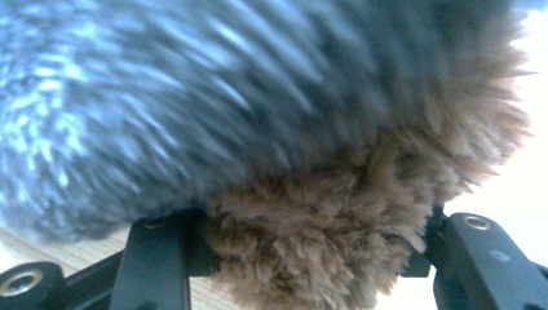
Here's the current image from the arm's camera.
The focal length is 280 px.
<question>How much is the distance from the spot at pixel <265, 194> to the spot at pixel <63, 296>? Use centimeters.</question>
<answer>~5.0 cm</answer>
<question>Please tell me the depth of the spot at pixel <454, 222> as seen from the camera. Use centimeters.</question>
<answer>~7.1 cm</answer>
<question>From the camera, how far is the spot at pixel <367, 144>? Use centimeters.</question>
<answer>~7.0 cm</answer>
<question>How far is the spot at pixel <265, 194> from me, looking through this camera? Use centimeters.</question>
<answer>~7.1 cm</answer>
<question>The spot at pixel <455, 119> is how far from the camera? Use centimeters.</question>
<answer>~6.6 cm</answer>
